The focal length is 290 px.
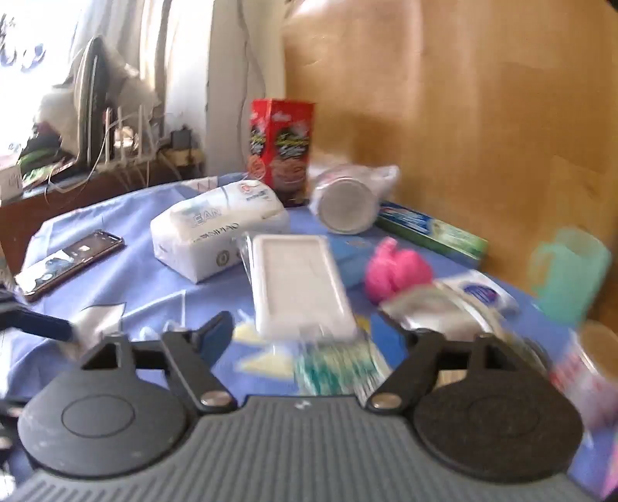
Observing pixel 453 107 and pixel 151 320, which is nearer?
pixel 151 320

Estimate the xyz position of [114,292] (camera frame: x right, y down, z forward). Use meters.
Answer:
(-0.186, 0.042, 0.241)

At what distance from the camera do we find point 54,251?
0.978ft

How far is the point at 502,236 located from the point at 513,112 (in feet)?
0.616

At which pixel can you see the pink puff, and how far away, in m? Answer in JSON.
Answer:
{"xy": [398, 270], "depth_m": 0.245}

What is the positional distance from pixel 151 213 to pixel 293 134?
0.270 meters

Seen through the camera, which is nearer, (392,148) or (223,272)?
(223,272)

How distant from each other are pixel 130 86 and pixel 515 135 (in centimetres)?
90.0

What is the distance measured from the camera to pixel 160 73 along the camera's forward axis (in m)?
0.819

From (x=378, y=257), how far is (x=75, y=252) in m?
0.378

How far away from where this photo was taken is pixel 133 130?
652mm

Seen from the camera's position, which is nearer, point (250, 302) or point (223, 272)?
point (250, 302)

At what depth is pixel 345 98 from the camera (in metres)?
0.515

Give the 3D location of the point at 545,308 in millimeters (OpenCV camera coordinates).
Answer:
(296, 71, 253)

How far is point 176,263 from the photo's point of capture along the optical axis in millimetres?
283

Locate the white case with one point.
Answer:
[299, 286]

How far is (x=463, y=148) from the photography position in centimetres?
37.8

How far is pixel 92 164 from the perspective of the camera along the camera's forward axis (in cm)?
60.5

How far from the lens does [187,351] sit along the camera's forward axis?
0.251 ft
